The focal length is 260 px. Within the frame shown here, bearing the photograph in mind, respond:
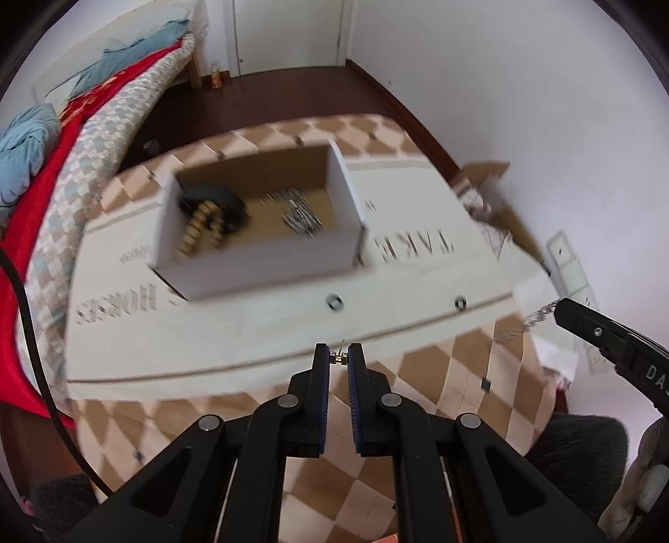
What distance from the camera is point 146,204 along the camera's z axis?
0.277 m

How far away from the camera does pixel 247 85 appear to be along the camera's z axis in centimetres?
131.5

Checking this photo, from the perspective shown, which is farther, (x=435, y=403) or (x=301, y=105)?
(x=301, y=105)

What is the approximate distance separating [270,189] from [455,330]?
0.257 meters

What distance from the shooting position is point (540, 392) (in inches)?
8.42

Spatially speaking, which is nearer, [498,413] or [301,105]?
[498,413]

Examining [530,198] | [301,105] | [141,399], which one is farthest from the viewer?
[301,105]

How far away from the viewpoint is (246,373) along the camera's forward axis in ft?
0.680

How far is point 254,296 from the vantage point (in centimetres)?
23.7

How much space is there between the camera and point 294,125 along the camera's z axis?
36.3cm

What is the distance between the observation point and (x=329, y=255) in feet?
0.726

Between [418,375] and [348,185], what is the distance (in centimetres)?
18.4

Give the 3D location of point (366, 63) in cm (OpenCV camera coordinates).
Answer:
(21.9, -156.4, 132.0)

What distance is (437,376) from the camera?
220mm

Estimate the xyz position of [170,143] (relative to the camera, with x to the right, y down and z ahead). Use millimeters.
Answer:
(-868, -737, 995)

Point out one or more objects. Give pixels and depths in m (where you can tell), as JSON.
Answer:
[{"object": "cream printed sheet", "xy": [251, 334], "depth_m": 0.222}, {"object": "checkered cloth", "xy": [439, 376], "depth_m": 0.220}, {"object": "open white cardboard box", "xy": [255, 259], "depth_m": 0.197}, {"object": "gold bead bracelet", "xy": [199, 228]}, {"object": "thin silver chain", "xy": [533, 320]}]

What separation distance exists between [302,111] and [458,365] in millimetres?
1396

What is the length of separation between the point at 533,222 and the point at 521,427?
0.716 metres
